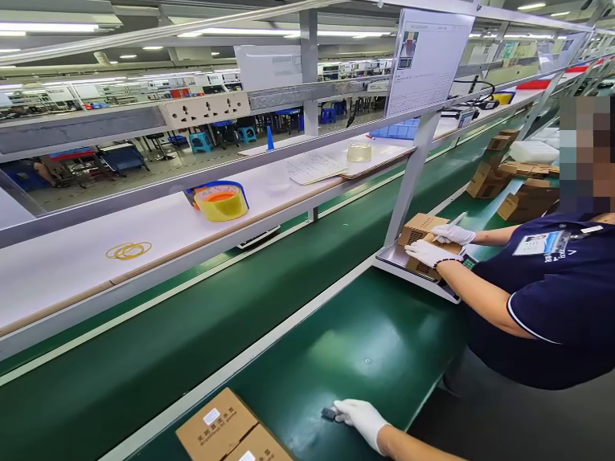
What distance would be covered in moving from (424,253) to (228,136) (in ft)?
19.02

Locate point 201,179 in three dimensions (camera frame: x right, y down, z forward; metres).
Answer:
(-0.132, -0.084, 0.302)

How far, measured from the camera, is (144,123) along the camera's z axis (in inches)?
16.09

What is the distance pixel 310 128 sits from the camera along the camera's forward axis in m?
1.00

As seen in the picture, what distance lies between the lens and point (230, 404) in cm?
53.8

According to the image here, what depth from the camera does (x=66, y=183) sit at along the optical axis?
403.8 cm

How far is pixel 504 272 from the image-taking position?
0.63m

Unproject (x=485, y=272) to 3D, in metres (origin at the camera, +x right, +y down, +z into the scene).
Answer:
(0.452, 0.143, 0.699)

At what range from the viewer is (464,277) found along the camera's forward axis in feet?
2.16

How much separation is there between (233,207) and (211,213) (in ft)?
0.15

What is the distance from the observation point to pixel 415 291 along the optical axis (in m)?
0.96

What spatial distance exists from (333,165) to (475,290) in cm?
52.1

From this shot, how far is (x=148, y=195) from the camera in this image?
0.26 metres

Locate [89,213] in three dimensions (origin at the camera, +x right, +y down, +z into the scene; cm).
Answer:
(-21.7, -2.2, 23.2)

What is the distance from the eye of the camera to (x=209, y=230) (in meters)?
0.50
